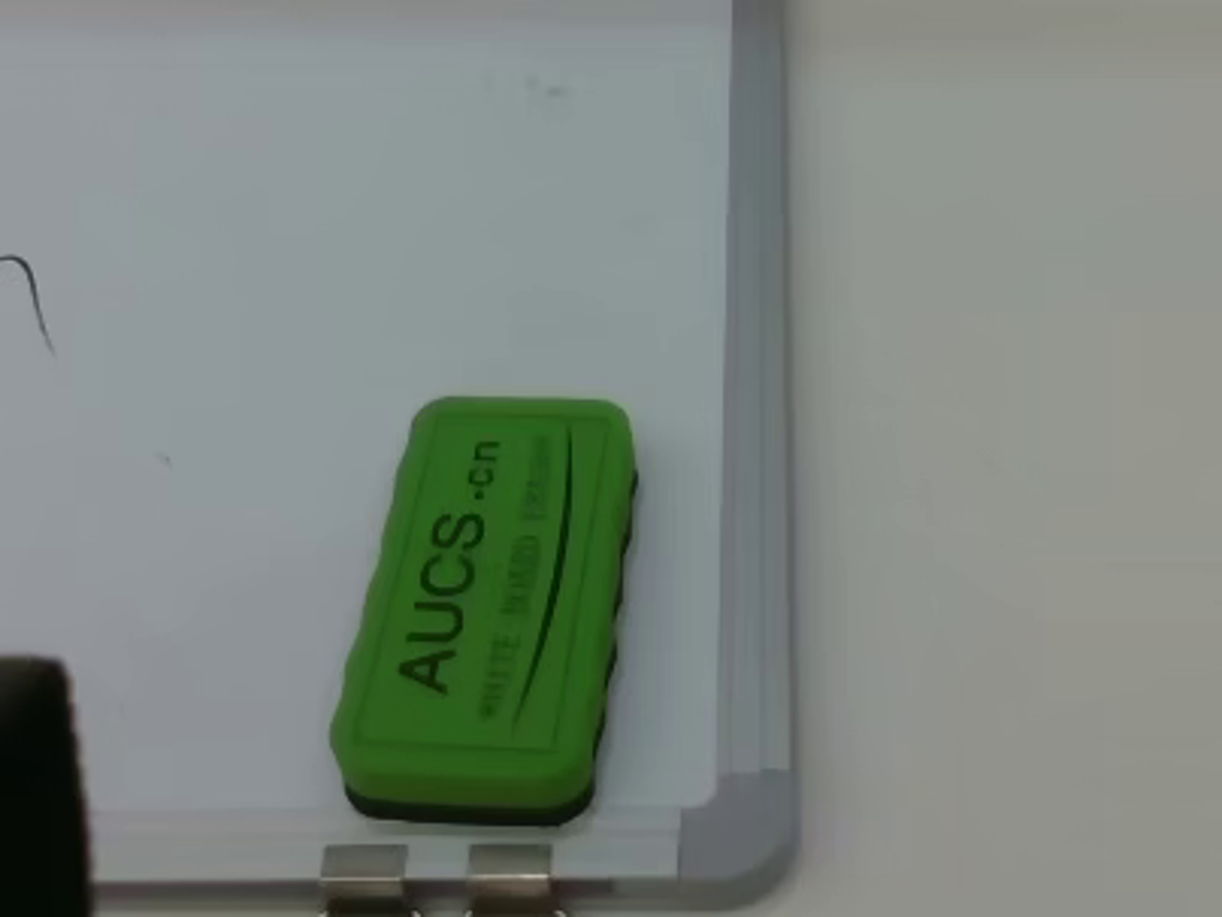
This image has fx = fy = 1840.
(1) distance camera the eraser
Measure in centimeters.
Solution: Roughly 42.4 cm.
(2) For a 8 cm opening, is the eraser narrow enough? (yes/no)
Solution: Yes.
